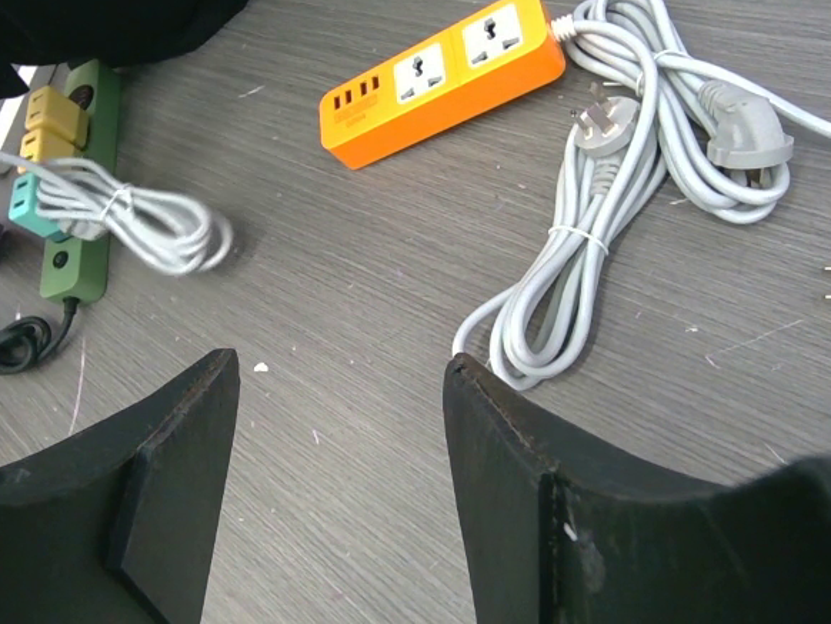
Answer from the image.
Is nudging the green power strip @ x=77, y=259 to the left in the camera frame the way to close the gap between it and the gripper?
No
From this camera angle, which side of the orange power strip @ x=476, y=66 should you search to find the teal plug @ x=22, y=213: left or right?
Left
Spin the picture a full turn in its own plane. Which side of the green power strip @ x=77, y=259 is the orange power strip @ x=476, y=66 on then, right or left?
Right
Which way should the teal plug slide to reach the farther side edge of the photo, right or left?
Right
